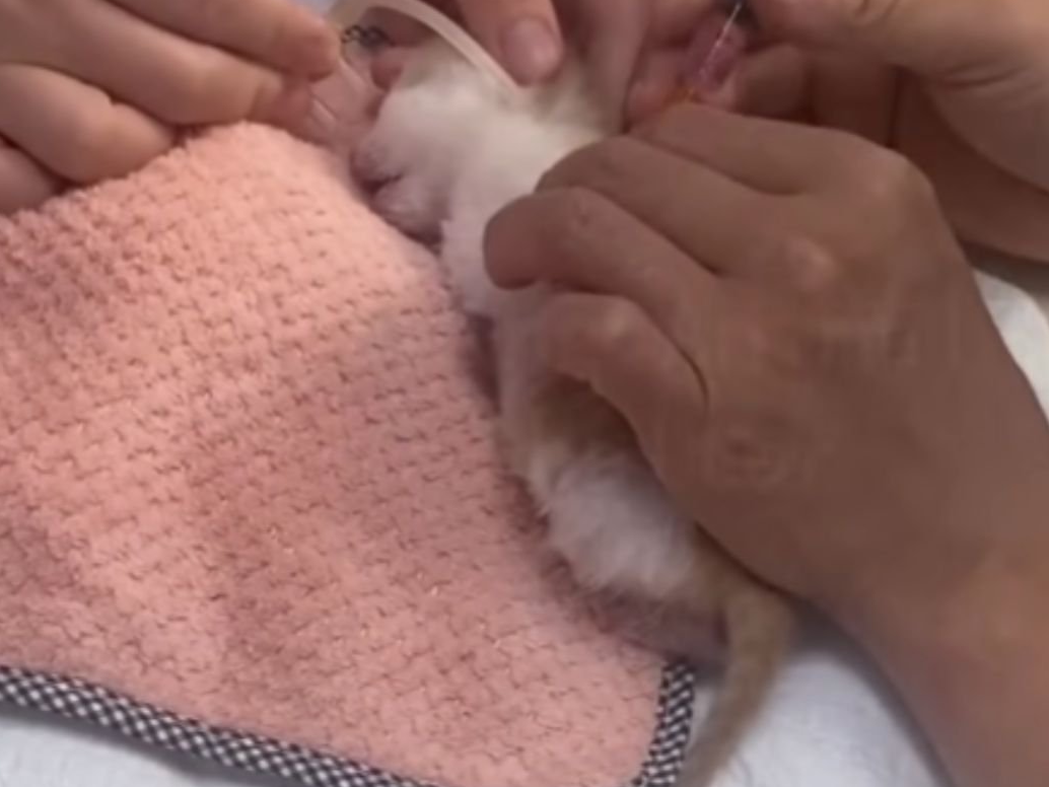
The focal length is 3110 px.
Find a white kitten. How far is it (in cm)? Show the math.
Location: (548, 419)
Edge pixels: (414, 54), (737, 735)
Size in the image = √((737 - 414)² + (735 - 54)²) = 754 px
True size ≈ 16.1 cm
Distance from the camera = focal length · true size / size in the image = 3110 · 16.1 / 754 = 66.4 cm
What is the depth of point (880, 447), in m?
0.659
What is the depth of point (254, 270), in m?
0.687
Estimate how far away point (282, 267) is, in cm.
68.8
